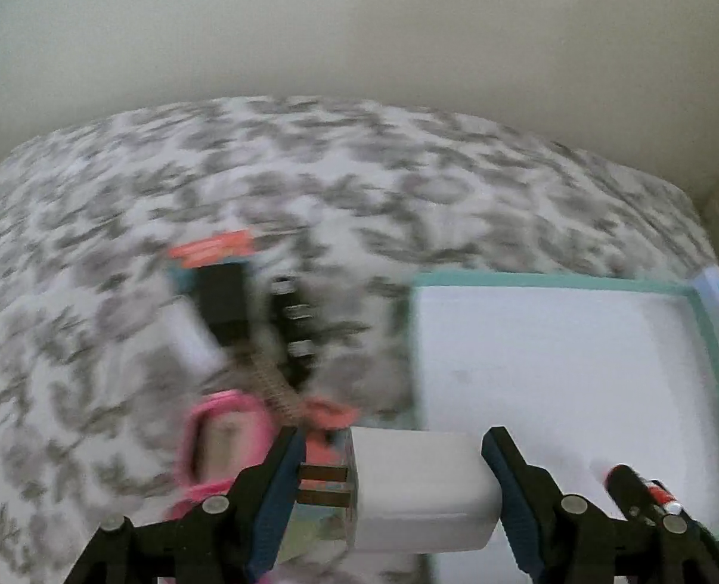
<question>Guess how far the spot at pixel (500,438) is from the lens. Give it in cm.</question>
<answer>roughly 9.7 cm</answer>
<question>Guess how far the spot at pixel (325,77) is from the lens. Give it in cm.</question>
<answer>roughly 43.7 cm</answer>
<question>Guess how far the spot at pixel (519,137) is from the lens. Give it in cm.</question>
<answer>roughly 39.4 cm</answer>
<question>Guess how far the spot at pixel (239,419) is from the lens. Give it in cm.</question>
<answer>roughly 18.9 cm</answer>
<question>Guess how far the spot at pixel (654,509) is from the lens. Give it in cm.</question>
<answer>roughly 9.9 cm</answer>
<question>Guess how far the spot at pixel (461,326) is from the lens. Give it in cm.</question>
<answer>roughly 24.9 cm</answer>
